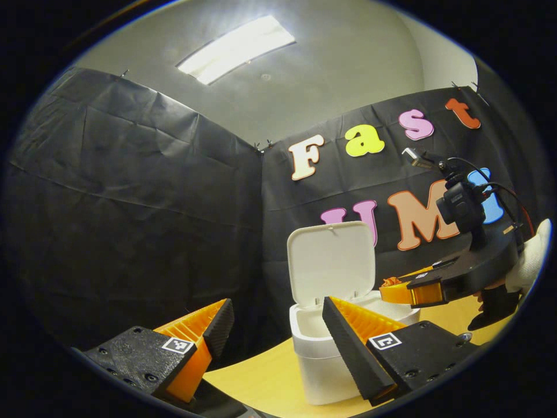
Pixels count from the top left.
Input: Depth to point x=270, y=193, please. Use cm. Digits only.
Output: 122.7
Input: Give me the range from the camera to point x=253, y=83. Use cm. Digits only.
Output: 169.5
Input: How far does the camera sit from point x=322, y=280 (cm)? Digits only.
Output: 36.0
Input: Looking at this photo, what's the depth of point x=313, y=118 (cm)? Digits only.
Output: 199.5
